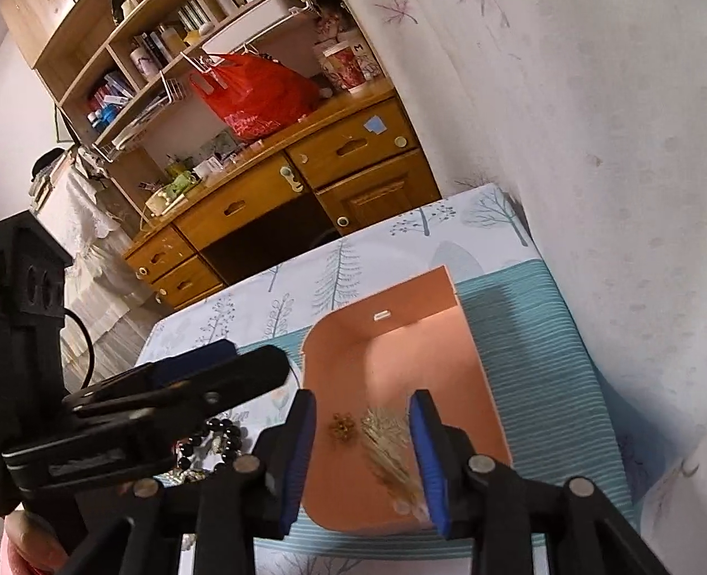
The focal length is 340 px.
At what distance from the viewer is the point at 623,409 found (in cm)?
18.9

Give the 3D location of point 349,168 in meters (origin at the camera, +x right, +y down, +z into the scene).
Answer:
(-0.014, -0.337, 0.926)

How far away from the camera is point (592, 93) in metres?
0.086

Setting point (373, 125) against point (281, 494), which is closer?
point (281, 494)

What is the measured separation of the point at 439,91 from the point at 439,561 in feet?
1.923

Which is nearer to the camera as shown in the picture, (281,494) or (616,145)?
(281,494)

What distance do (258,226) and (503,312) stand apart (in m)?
1.053

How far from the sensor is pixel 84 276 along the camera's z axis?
3.811 ft

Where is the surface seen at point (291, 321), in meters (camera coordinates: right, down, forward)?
(-0.072, 0.039, 0.393)

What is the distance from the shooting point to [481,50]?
0.143 metres

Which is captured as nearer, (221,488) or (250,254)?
(221,488)

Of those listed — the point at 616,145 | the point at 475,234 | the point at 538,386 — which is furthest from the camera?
the point at 475,234

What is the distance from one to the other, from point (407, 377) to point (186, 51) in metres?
1.239

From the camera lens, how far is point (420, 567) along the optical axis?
155 millimetres

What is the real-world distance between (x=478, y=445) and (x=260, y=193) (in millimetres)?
959

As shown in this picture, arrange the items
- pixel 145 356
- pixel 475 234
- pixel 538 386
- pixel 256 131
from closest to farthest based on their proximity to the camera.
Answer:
pixel 538 386
pixel 475 234
pixel 145 356
pixel 256 131

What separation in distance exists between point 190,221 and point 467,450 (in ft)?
3.869

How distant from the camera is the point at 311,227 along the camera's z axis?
113.8 cm

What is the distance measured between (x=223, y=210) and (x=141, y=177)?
70.4 cm

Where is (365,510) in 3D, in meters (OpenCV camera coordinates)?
(0.008, 0.150, 0.196)

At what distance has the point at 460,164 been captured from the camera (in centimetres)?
57.3

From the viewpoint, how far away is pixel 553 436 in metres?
0.175

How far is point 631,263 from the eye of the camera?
12.3 centimetres
